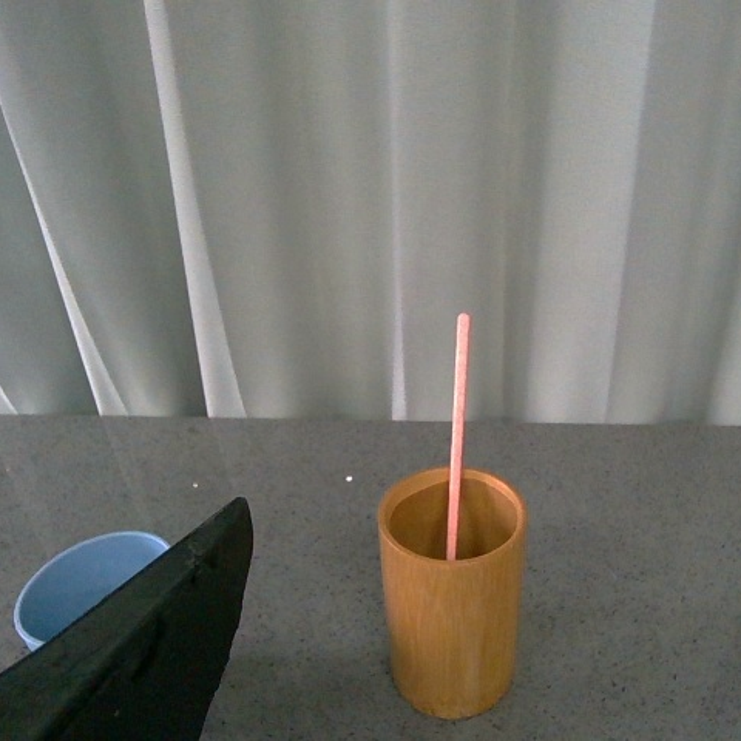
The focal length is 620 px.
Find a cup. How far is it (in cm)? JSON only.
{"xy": [453, 610], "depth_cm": 31.7}
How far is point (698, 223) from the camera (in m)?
0.551
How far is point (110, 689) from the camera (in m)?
0.064
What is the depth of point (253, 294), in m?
0.589
